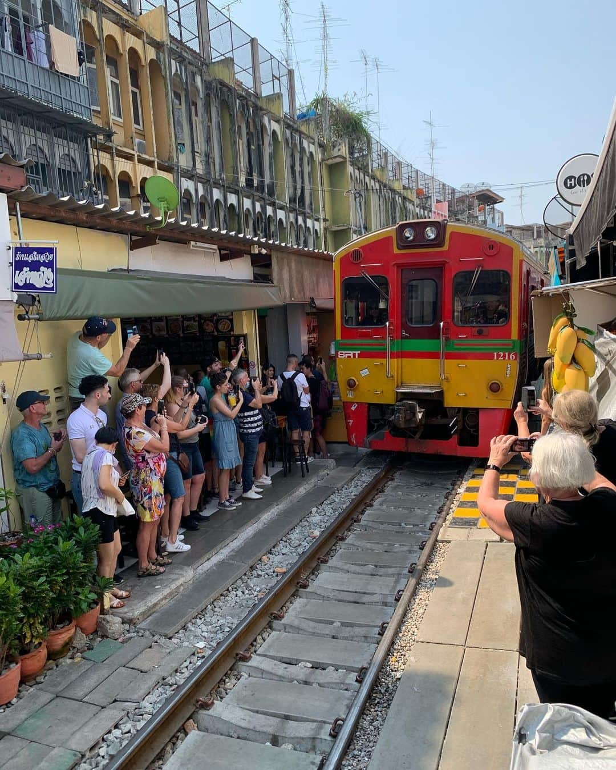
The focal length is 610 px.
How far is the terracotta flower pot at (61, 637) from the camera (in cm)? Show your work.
Opposite edges: (74, 621), (50, 658)
Real span ≈ 30.5 cm
Apparent span = sqrt((74 - 50)^2 + (658 - 621)^2) = 44 px
Distance from the camera = focal length * real span / apparent span = 610 * 30.5 / 44 = 422.8 cm
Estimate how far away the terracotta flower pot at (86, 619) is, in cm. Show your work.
Opposite edges: (99, 604), (85, 635)
Real span ≈ 25.7 cm
Apparent span = sqrt((99 - 85)^2 + (635 - 604)^2) = 34 px
Distance from the camera = focal length * real span / apparent span = 610 * 25.7 / 34 = 461.1 cm
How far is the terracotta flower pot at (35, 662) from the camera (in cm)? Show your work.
Opposite edges: (44, 642), (22, 681)
Real span ≈ 29.7 cm
Apparent span = sqrt((44 - 22)^2 + (681 - 642)^2) = 45 px
Distance from the camera = focal length * real span / apparent span = 610 * 29.7 / 45 = 402.6 cm
